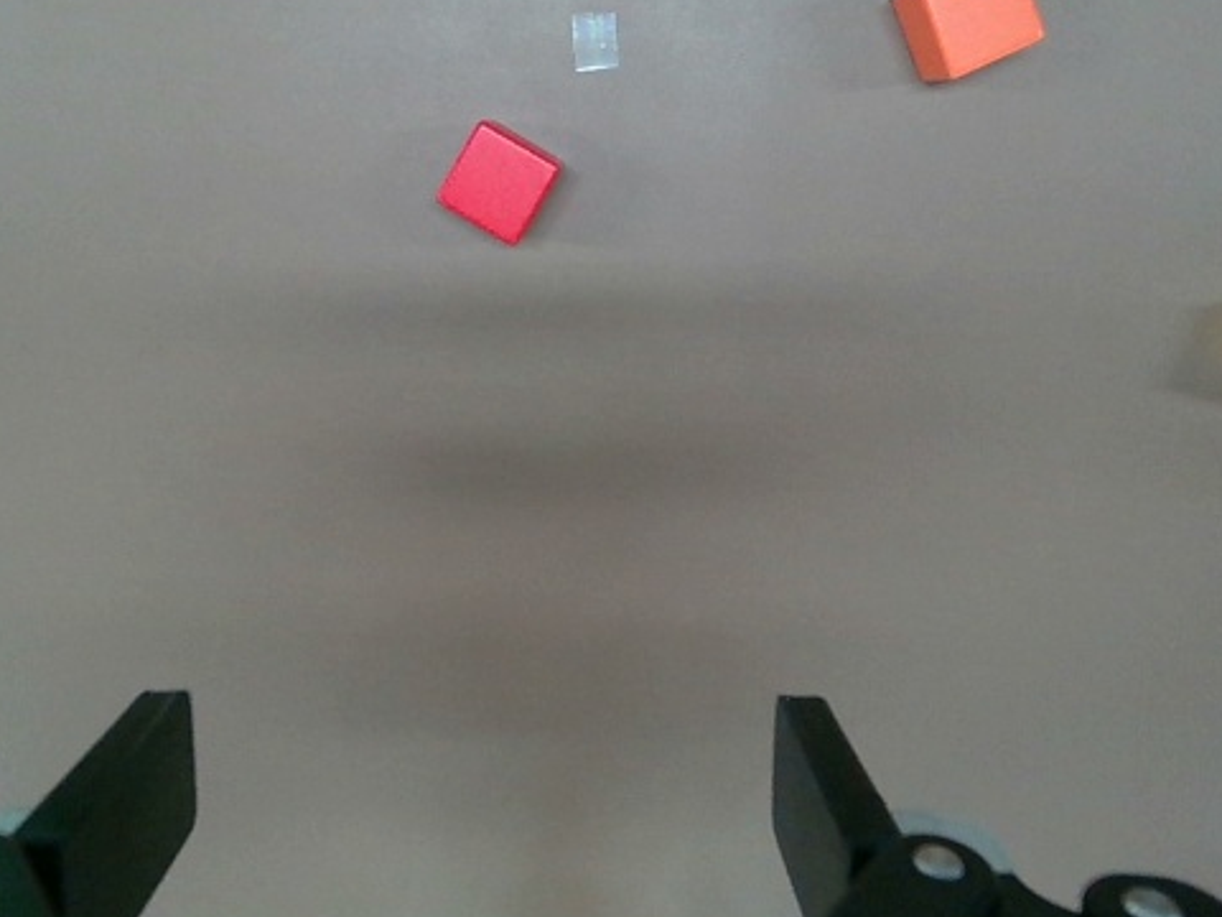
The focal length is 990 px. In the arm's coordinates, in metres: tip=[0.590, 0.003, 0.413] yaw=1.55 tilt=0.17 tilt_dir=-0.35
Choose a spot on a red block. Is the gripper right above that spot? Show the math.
Red block: at (500, 182)
Spot straight below the gripper: (572, 270)
Error right in the image ≈ -0.035 m
Error up in the image ≈ 0.055 m
Image right, in the arm's axes = (cos(yaw), sin(yaw)) = (cos(1.55), sin(1.55)) = (0.021, 1.000)
Image up, in the arm's axes = (-sin(yaw), cos(yaw)) = (-1.000, 0.021)
Move = error right × image right + error up × image up = -0.035 × (0.021, 1.000) + 0.055 × (-1.000, 0.021) = (-0.056, -0.034) m
Goal = tip + move = (0.590, 0.003) + (-0.056, -0.034) = (0.534, -0.031) m
Length of the move = √((-0.056)² + (-0.034)²) = 0.066 m
Lined up (within 0.02 m)? 0.066 ≥ 0.02, so no
